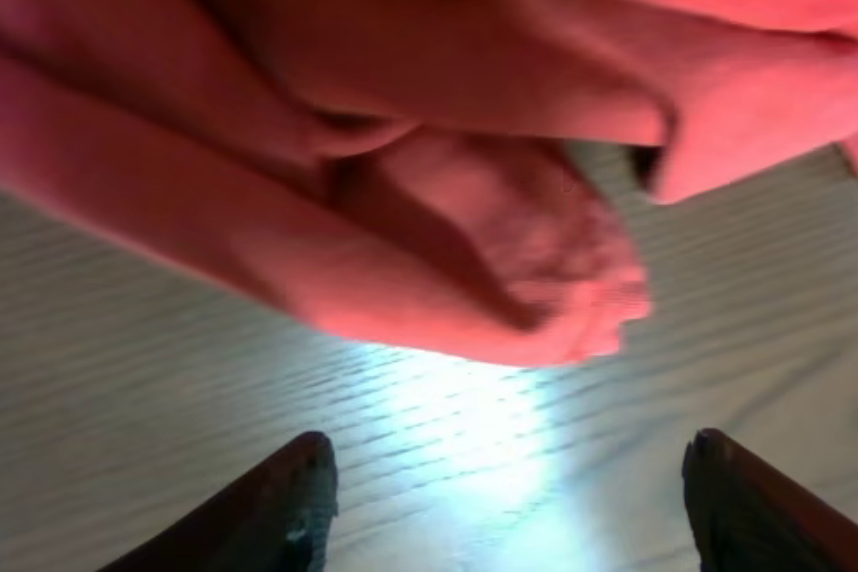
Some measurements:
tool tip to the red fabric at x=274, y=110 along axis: 1.6 inches
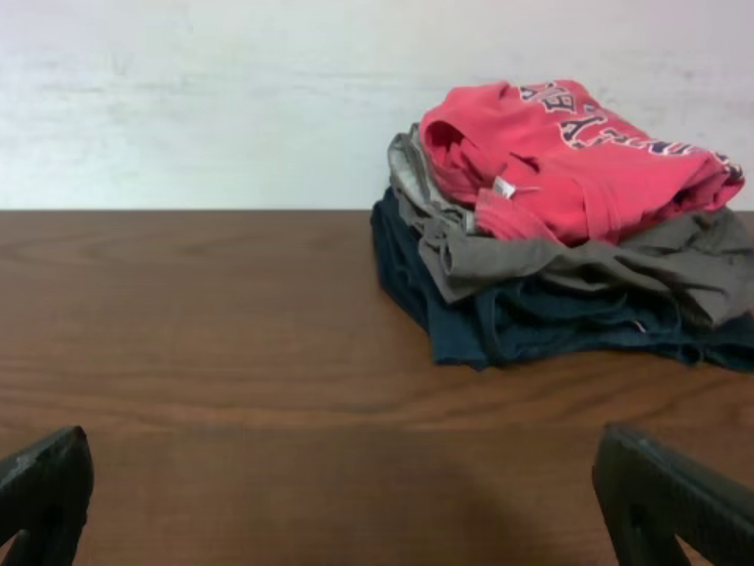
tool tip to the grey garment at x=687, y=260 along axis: 10.0 inches
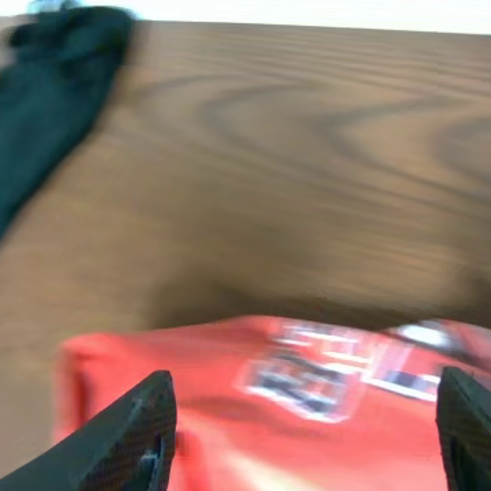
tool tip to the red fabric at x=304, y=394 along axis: 3.9 inches
